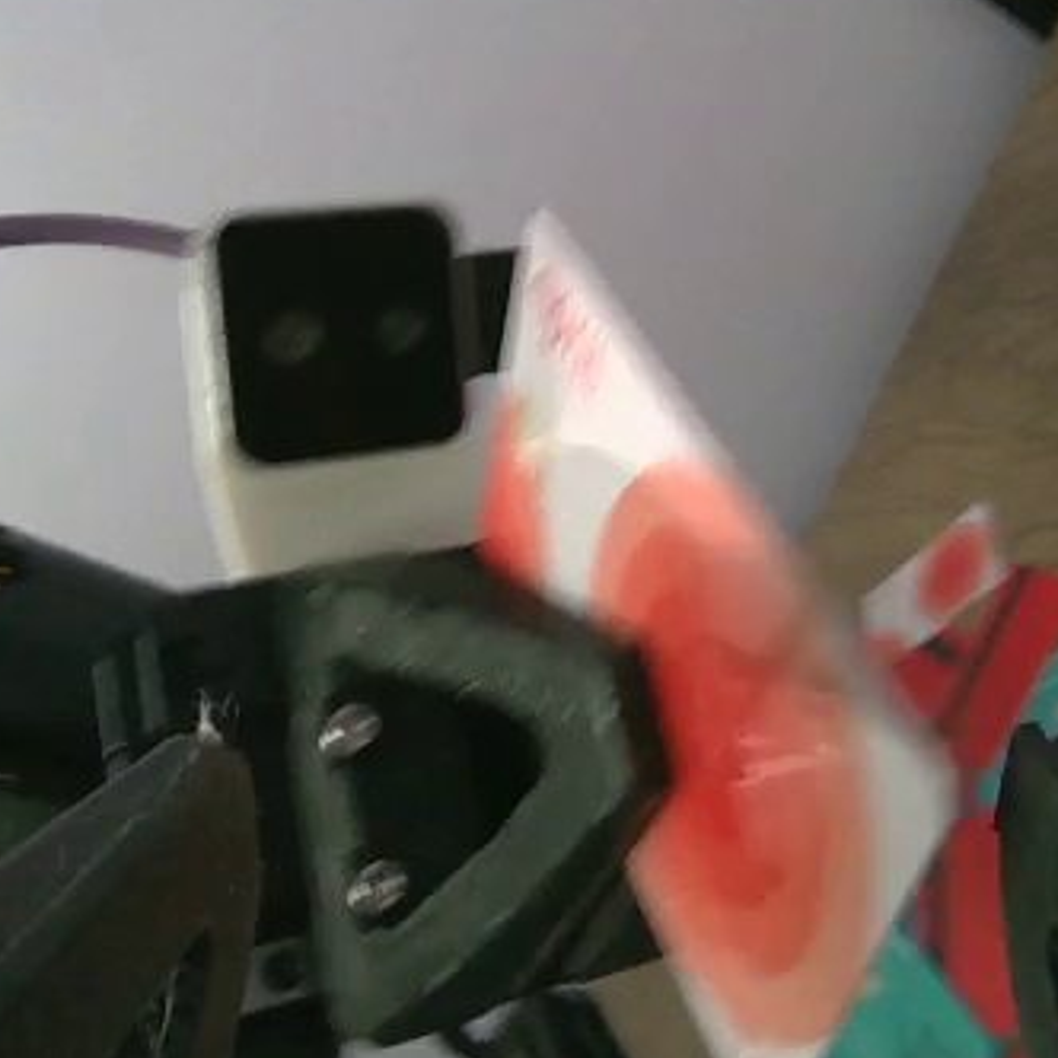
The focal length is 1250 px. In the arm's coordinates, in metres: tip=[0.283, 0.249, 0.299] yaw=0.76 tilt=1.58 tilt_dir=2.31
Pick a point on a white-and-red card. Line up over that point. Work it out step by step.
White-and-red card: at (807, 814)
Where the gripper would land: (822, 911)
Error right in the image ≈ 0.003 m
Error up in the image ≈ 0.006 m
Image right, in the arm's axes = (cos(yaw), sin(yaw)) = (cos(0.76), sin(0.76)) = (0.725, 0.689)
Image up, in the arm's axes = (-sin(yaw), cos(yaw)) = (-0.689, 0.725)
Move = error right × image right + error up × image up = 0.003 × (0.725, 0.689) + 0.006 × (-0.689, 0.725) = (-0.002, 0.006) m
Target = tip + move = (0.283, 0.249) + (-0.002, 0.006) = (0.281, 0.255) m
Length of the move = √((-0.002)² + 0.006²) = 0.006 m
Lined up before moving (within 0.02 m)? 0.006 < 0.02, so yes
